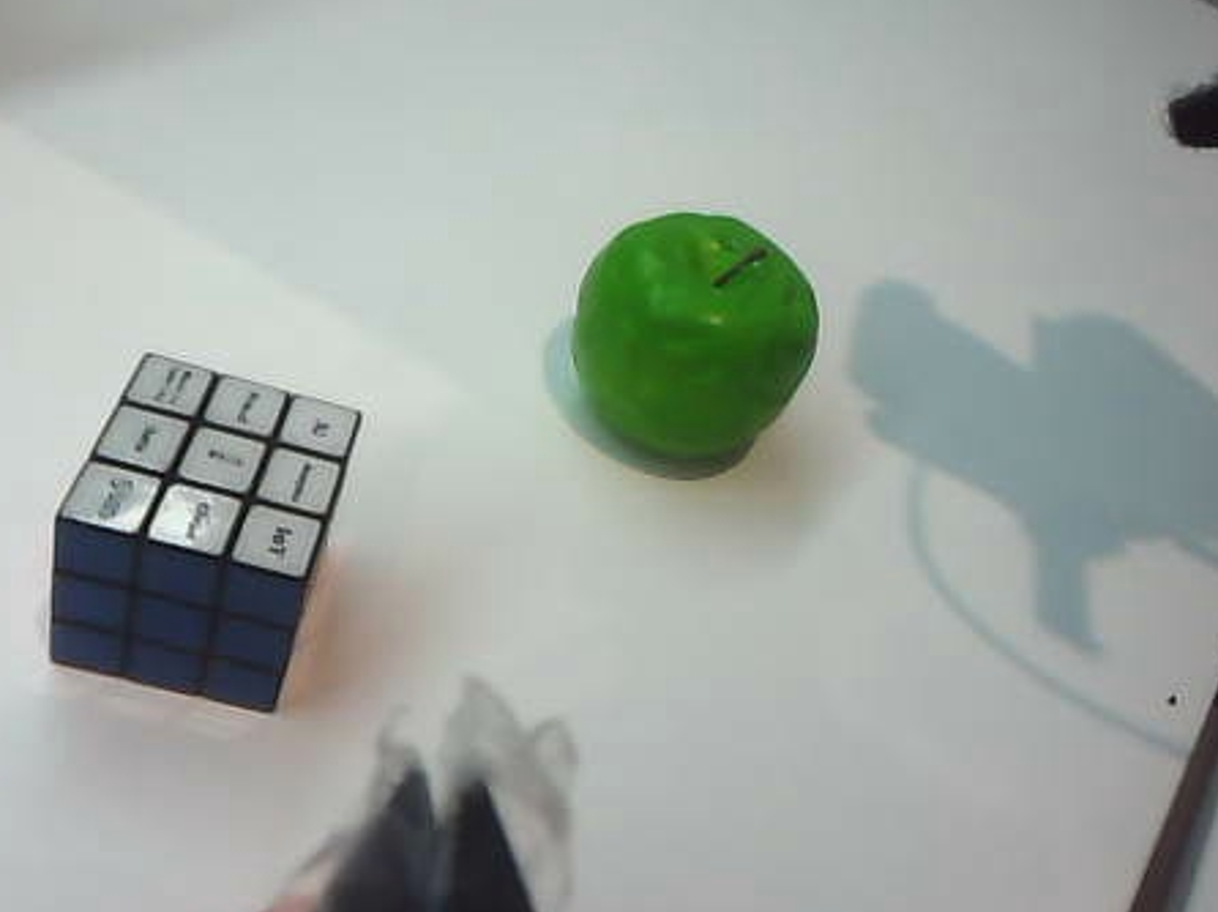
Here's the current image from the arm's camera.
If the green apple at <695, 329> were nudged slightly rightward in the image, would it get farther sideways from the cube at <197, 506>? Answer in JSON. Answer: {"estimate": "yes"}
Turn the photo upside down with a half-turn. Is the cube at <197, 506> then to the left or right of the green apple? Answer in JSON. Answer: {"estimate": "right"}
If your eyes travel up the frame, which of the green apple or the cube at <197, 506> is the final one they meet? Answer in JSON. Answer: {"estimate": "the green apple"}
